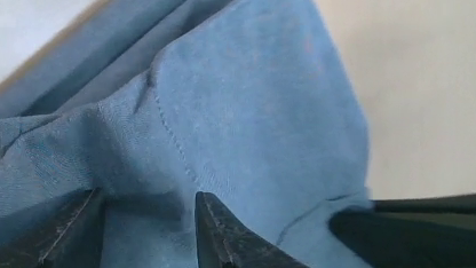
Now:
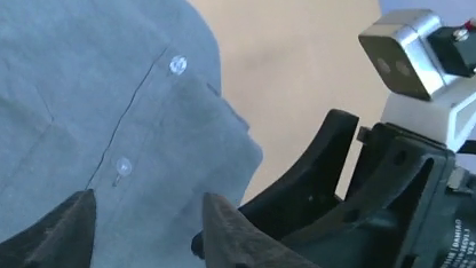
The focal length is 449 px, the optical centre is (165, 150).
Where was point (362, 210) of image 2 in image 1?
moved
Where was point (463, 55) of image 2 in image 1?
moved
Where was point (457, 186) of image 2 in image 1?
moved
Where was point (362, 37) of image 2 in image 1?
moved
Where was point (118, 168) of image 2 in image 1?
out of view
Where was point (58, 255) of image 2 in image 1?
on the gripper
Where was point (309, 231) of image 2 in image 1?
moved
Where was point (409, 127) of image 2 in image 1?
moved
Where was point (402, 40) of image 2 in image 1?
moved
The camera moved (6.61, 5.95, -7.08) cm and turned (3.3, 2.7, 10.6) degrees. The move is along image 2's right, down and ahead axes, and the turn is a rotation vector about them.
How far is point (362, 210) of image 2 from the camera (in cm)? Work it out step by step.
Same point in image 1: it moved, so can't triangulate
Depth by eye ≈ 19.8 cm
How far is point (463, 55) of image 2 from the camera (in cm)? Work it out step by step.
Same point in image 1: it moved, so can't triangulate
Depth by eye ≈ 19.9 cm
